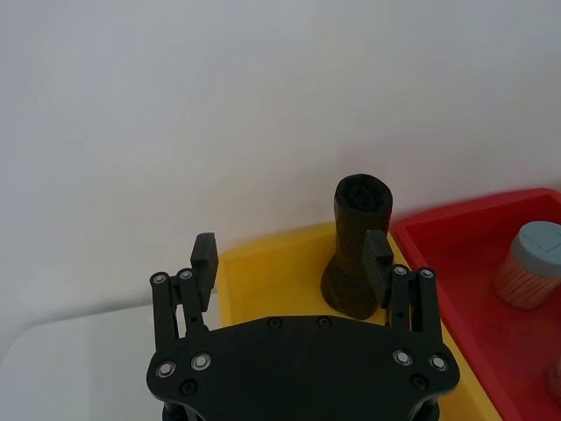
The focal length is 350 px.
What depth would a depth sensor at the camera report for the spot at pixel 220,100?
263 mm.
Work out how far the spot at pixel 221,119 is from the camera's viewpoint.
274 mm.
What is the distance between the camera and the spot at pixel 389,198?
259 mm.
